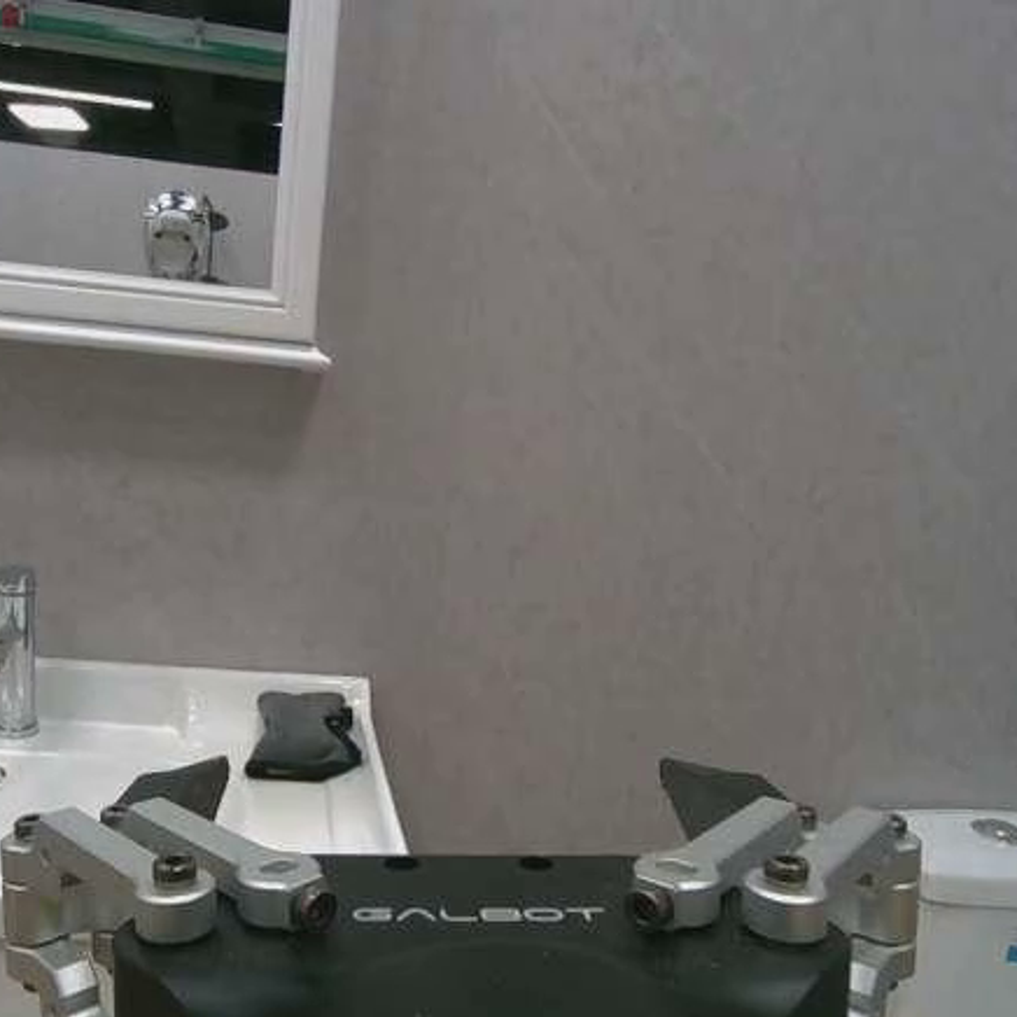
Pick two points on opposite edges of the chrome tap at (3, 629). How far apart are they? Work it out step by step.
True span: about 19.3 cm
Endpoints: (1, 568), (7, 736)
Apparent span = sqrt((7 - 1)^2 + (736 - 568)^2) = 168 px
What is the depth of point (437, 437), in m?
1.11
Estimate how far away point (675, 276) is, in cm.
110.4
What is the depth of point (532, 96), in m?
1.05
